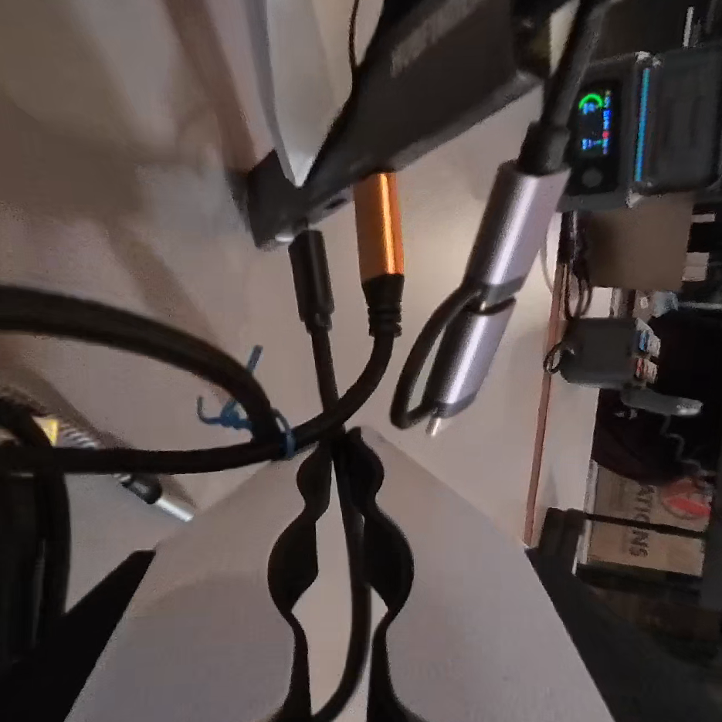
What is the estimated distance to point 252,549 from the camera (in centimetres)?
9.2

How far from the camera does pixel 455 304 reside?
12.0 cm

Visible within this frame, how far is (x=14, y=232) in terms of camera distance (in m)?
0.132

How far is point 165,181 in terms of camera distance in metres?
0.165

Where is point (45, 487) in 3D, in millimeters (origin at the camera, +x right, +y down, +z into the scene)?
(-64, 26, 121)

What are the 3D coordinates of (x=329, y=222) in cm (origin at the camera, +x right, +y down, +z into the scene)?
(-1.1, -4.3, 22.4)

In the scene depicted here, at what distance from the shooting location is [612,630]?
7.7 centimetres

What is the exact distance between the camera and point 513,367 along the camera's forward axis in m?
0.388

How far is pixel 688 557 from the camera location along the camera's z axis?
3.535 m

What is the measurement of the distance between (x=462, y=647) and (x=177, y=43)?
157 mm

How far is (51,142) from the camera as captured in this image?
14.0cm

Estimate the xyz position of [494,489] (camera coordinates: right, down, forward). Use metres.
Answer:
(0.082, 0.082, 0.377)

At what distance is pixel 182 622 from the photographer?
77 millimetres

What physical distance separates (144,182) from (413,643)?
0.423 ft
